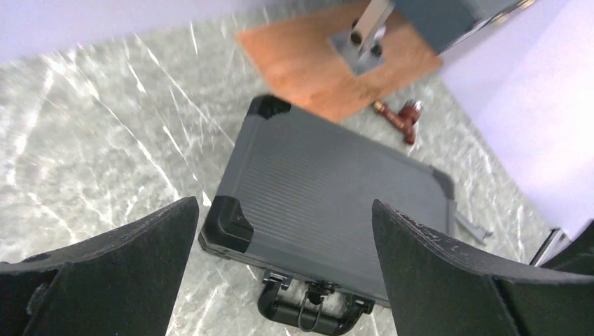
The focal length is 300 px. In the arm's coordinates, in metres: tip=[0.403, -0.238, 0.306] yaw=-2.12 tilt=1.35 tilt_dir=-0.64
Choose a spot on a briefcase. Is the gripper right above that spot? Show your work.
Briefcase: at (328, 189)
Going straight down, the gripper lands at: (212, 271)
Offset right in the image ≈ 0.117 m
Offset up in the image ≈ 0.092 m
Image right, in the arm's axes = (cos(yaw), sin(yaw)) = (cos(-2.12), sin(-2.12)) = (-0.522, -0.853)
Image up, in the arm's axes = (-sin(yaw), cos(yaw)) = (0.853, -0.522)
Move = offset right * image right + offset up * image up = 0.117 * (-0.522, -0.853) + 0.092 * (0.853, -0.522) = (0.017, -0.148) m
Target = tip + move = (0.403, -0.238) + (0.017, -0.148) = (0.420, -0.386) m
Distance to move = sqrt(0.017^2 + (-0.148)^2) = 0.149 m
Lined up (within 0.02 m)? 0.149 >= 0.02, so no
